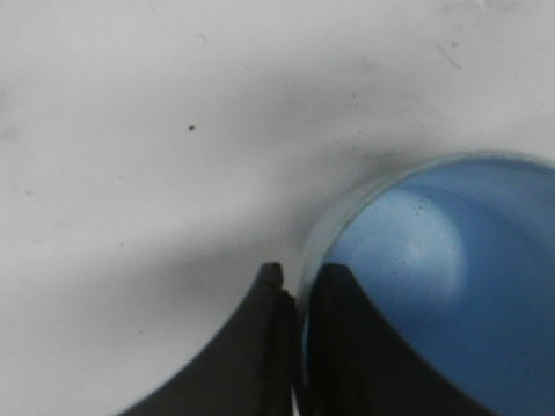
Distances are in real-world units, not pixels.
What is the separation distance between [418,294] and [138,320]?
0.317ft

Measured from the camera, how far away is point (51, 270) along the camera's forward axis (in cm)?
20.2

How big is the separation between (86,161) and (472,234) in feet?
0.43

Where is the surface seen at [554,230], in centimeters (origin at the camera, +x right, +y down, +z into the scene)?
(7.5, 0.6, 15.2)

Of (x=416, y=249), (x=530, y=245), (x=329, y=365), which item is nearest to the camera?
(x=329, y=365)

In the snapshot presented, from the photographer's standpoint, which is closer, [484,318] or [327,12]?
[484,318]

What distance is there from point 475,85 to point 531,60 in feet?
0.07

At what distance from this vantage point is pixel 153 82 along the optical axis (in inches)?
7.73

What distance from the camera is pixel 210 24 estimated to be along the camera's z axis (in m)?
0.19

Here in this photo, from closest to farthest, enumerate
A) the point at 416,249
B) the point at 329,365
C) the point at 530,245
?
the point at 329,365 → the point at 530,245 → the point at 416,249

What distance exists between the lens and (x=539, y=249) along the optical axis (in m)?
0.16

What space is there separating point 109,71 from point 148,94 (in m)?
0.01

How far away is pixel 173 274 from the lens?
7.97 inches

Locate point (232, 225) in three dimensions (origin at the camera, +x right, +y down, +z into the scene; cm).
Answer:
(-1.6, 0.6, 20.1)

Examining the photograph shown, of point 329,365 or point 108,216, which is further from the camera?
point 108,216

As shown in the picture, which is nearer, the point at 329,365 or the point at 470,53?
the point at 329,365

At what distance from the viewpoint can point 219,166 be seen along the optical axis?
0.653ft

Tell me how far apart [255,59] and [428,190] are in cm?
7.4

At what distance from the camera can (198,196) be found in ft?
0.66

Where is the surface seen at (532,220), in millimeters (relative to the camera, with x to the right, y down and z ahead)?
(71, 4, 157)

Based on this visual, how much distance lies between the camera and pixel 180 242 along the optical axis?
0.20 meters

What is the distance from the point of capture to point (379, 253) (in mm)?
185

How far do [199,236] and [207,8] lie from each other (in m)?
0.08
